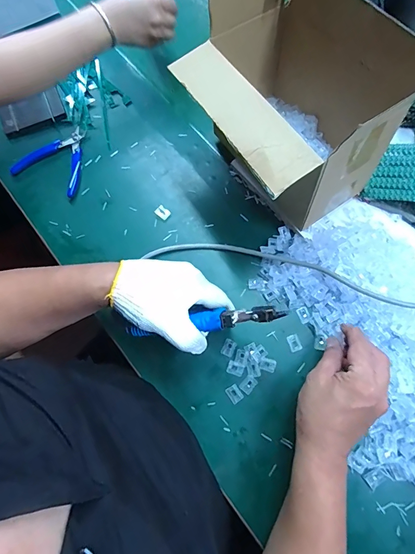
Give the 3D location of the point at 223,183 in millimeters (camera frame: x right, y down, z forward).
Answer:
(25, -150, 557)

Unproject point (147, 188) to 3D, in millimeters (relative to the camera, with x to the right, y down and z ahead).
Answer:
(-93, -139, 554)

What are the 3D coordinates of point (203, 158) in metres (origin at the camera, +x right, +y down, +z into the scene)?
(-0.006, -0.193, 0.566)

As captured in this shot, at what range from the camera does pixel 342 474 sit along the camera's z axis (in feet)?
1.234

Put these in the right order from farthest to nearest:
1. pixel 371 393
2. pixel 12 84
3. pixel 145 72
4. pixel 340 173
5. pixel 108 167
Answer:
1. pixel 145 72
2. pixel 108 167
3. pixel 12 84
4. pixel 340 173
5. pixel 371 393

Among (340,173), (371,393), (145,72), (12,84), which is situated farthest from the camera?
(145,72)

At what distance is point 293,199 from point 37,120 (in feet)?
1.409

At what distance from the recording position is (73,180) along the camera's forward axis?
545 mm

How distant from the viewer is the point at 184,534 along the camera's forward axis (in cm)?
31.7

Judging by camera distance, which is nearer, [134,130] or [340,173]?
[340,173]

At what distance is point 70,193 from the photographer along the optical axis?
53.2 centimetres

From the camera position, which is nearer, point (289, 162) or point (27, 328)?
point (289, 162)

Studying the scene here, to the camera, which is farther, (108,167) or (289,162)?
(108,167)

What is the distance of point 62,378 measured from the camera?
0.336 m

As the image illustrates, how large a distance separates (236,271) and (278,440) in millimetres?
222

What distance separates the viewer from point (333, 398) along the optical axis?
37.0 centimetres

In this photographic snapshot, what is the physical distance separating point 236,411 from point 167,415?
0.086m

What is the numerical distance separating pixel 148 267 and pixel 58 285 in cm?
9.7

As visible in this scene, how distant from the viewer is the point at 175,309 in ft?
1.311

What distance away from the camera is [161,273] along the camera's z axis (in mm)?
415

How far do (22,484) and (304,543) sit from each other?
267 millimetres

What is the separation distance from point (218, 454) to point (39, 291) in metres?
0.285

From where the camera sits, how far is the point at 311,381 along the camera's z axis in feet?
1.314
